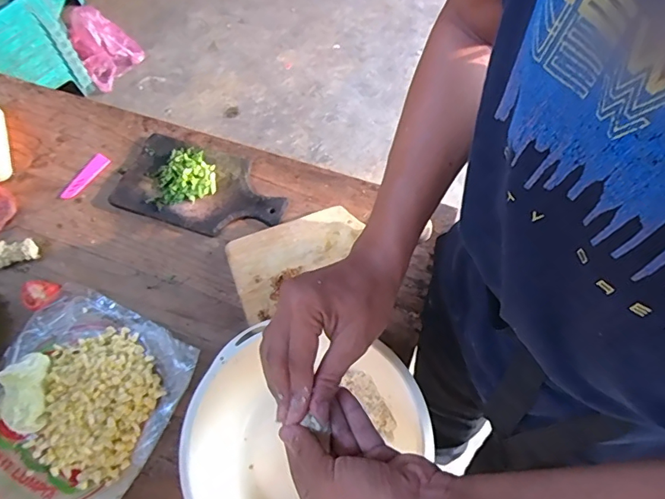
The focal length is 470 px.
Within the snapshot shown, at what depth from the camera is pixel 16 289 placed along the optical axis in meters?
0.67

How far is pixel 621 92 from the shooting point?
0.19m

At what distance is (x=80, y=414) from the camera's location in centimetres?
55.8

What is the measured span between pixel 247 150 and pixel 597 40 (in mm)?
614

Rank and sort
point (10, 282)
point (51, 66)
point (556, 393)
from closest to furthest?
point (556, 393) → point (10, 282) → point (51, 66)

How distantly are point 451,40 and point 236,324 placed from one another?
16.61 inches

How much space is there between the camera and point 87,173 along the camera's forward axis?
74.3 centimetres

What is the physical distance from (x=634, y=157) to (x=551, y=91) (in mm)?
49

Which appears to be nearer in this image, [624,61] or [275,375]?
[624,61]

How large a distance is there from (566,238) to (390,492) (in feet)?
0.60

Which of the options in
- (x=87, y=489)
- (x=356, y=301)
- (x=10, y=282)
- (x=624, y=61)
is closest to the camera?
(x=624, y=61)

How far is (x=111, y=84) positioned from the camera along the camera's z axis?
1.89m

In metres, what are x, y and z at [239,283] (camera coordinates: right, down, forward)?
(-0.125, 0.046, 0.635)

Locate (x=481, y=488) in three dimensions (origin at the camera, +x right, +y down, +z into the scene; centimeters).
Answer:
(9.4, 15.0, 29.6)

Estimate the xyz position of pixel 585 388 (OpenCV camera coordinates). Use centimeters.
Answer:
(17.7, 9.7, 32.9)

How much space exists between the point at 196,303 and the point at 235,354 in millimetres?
155

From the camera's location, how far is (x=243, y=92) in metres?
1.87

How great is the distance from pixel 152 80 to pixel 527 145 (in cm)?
198.3

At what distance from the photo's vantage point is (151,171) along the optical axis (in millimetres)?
721

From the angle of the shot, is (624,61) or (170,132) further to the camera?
(170,132)

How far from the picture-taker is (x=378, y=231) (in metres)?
0.39

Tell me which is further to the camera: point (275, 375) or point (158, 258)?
point (158, 258)

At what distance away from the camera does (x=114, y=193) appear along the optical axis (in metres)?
0.71
